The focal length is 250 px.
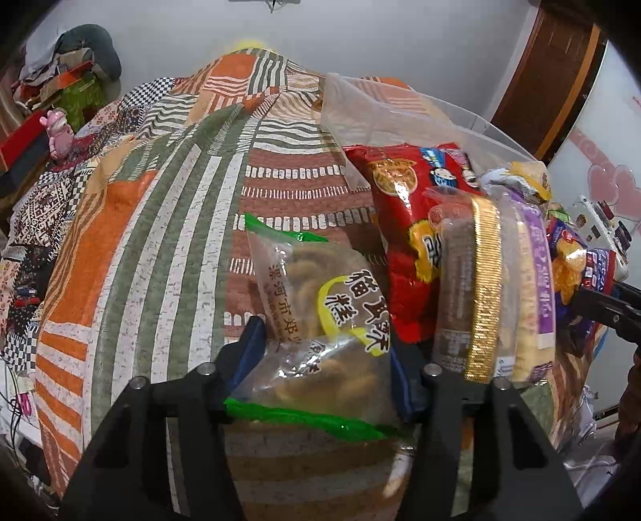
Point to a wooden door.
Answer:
[557,68]

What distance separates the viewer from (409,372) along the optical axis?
76 millimetres

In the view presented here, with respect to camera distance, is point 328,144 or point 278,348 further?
point 328,144

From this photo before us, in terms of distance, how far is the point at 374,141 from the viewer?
0.171 metres

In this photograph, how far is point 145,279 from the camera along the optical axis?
124 millimetres

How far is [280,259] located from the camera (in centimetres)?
9.9

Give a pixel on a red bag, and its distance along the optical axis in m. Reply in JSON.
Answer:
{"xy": [405, 225], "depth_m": 0.112}

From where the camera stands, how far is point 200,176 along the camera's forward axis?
0.195 metres

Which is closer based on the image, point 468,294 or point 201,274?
point 468,294

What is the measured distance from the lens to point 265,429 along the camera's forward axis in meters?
0.089

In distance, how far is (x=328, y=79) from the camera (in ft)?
0.781

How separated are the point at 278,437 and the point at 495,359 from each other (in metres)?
0.096

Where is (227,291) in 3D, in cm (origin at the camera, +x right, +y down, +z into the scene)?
(-5.4, 1.9, 13.4)

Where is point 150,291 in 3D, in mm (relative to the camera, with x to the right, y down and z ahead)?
(-104, 19, 122)

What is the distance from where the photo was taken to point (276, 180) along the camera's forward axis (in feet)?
0.691

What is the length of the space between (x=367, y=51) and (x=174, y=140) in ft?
5.273

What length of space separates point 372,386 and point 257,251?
0.070 meters

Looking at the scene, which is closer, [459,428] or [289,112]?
[459,428]

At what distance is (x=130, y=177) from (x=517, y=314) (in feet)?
1.176

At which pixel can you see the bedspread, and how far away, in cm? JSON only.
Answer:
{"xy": [160, 241], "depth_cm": 14.4}
